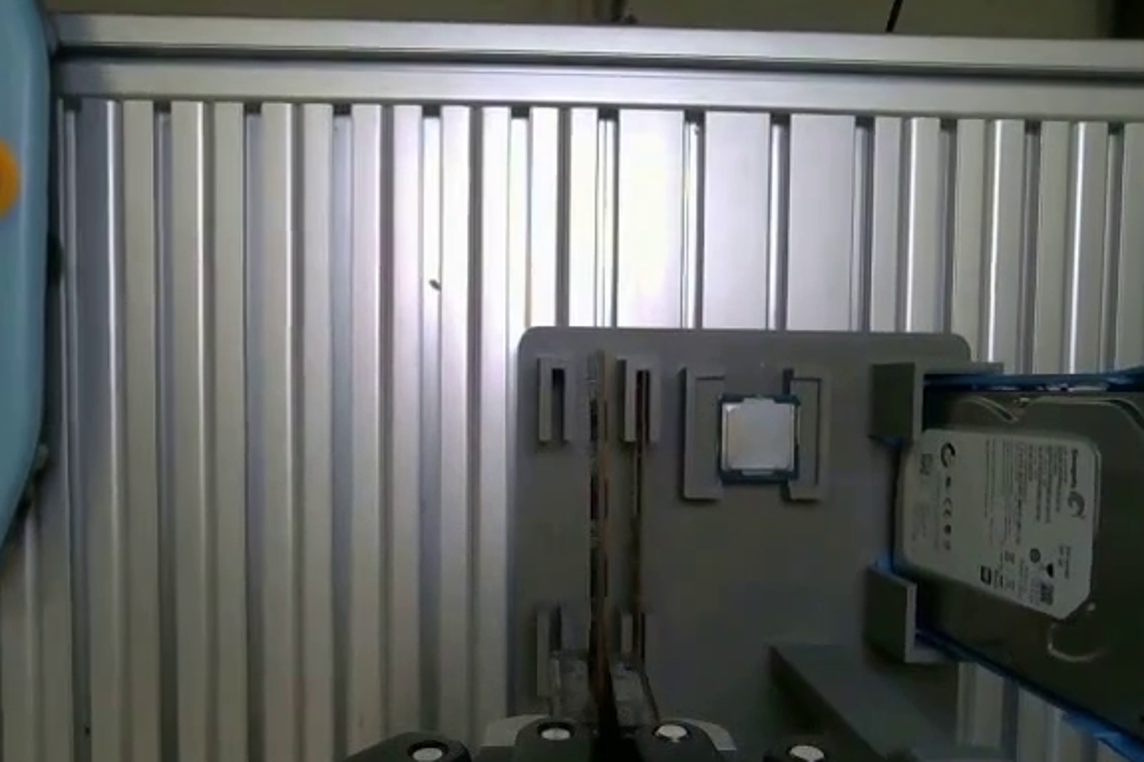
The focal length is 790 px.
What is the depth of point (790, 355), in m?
0.35
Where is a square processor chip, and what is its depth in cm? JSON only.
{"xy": [759, 436], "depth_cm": 34.2}
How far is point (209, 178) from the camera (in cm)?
34.6
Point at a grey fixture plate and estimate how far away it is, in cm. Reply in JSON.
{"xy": [699, 603], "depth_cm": 35.6}
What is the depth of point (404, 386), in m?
0.35
